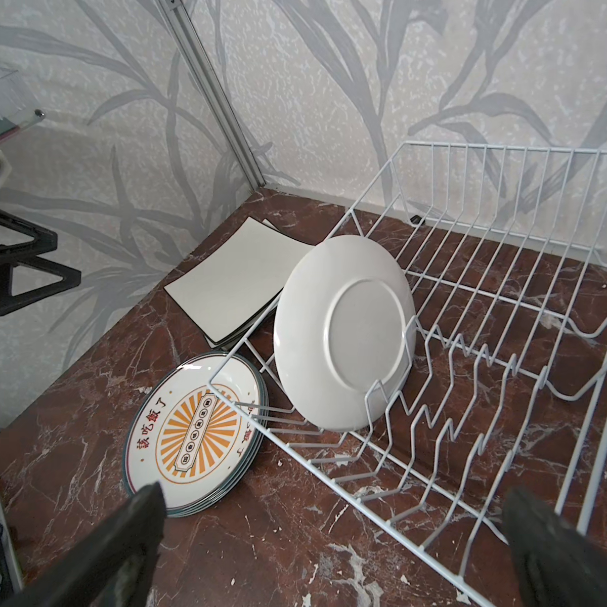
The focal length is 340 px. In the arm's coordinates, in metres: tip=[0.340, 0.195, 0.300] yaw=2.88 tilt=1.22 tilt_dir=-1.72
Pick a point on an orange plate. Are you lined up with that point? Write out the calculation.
Orange plate: at (192, 430)
Where the gripper would land if lowered straight down: (424, 592)
Gap right in the picture ≈ -0.274 m
Gap up in the picture ≈ 0.169 m
Picture right, in the arm's axes = (cos(yaw), sin(yaw)) = (cos(2.88), sin(2.88)) = (-0.966, 0.259)
Picture up, in the arm's axes = (-sin(yaw), cos(yaw)) = (-0.259, -0.966)
Move = gap right * picture right + gap up * picture up = -0.274 * (-0.966, 0.259) + 0.169 * (-0.259, -0.966) = (0.221, -0.234) m
New position = tip + move = (0.340, 0.195) + (0.221, -0.234) = (0.561, -0.039) m
Distance to move = sqrt(0.221^2 + (-0.234)^2) = 0.322 m
Lined up (within 0.02 m)? 0.322 >= 0.02, so no
